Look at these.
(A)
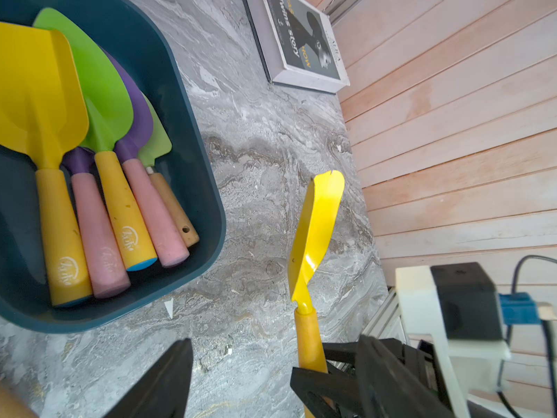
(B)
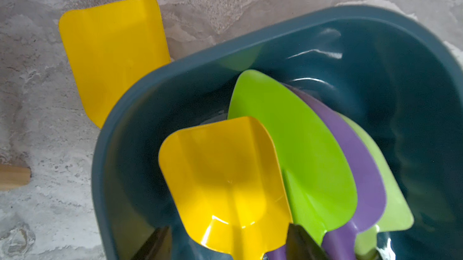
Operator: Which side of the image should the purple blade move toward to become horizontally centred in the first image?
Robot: right
